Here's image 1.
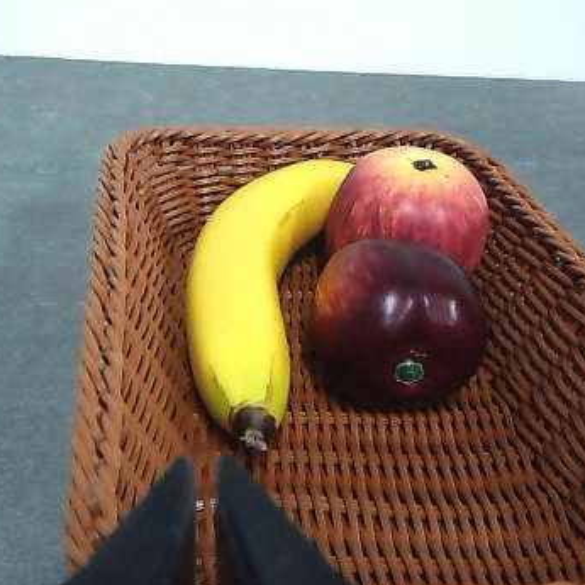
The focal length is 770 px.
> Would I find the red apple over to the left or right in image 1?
Right
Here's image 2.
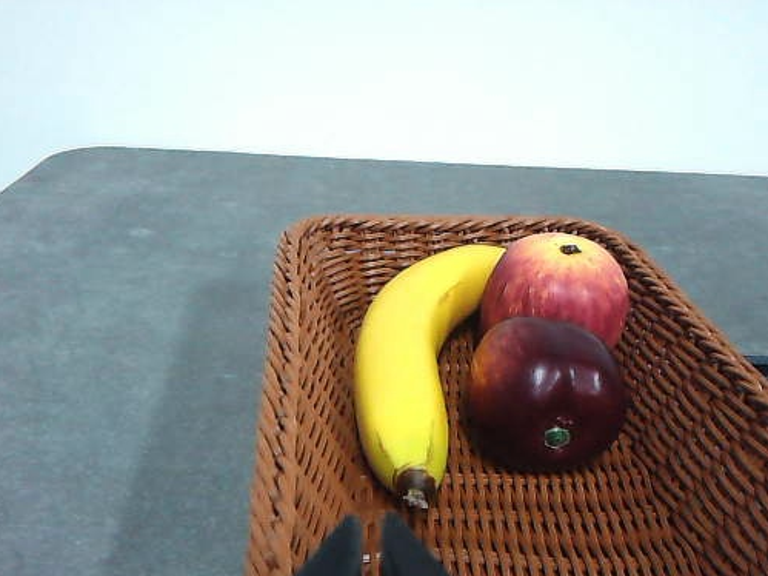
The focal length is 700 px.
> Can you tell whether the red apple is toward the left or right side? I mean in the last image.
Right
